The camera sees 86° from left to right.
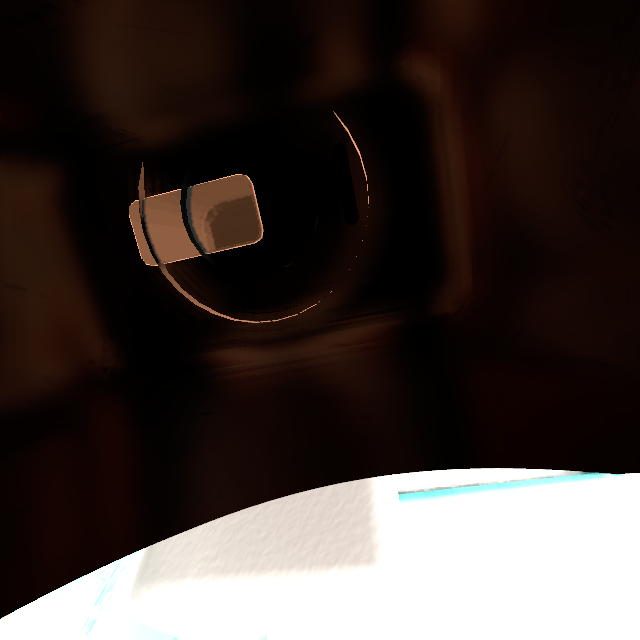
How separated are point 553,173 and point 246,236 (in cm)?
4.6

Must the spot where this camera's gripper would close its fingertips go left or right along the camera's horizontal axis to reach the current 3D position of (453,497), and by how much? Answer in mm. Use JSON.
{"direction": "right", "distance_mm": 19}

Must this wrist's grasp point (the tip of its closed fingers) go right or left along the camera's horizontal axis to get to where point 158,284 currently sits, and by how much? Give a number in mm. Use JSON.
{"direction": "left", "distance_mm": 34}

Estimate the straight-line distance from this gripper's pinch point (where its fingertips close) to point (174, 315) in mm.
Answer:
98

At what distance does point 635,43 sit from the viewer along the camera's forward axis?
1.9cm

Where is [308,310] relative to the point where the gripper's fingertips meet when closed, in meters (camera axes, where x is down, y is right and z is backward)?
(0.014, -0.005, 0.096)

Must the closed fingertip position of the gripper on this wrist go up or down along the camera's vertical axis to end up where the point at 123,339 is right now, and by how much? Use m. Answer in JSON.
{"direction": "down", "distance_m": 0.019}

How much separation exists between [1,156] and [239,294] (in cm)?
3.9

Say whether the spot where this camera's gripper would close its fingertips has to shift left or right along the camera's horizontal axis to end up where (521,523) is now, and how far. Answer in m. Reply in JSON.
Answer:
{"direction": "right", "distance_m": 0.027}

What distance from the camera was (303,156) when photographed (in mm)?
58

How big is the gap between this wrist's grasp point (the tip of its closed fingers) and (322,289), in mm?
97

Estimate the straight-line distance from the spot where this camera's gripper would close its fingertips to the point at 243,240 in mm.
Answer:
99

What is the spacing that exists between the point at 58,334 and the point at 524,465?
0.067 m

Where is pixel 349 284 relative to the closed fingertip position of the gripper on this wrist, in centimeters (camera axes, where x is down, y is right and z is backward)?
(0.9, 0.2, 9.7)

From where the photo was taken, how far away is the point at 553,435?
0.062 ft

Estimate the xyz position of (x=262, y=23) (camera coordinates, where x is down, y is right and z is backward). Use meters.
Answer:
(-0.033, -0.006, -0.038)

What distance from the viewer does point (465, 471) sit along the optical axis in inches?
2.34

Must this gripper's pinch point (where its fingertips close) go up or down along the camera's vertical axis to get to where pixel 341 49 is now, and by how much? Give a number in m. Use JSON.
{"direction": "up", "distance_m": 0.020}

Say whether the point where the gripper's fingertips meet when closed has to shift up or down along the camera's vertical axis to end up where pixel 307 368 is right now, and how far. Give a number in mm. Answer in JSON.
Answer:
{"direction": "down", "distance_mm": 22}

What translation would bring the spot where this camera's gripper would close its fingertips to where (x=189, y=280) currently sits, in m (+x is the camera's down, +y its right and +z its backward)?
(0.008, -0.028, 0.094)
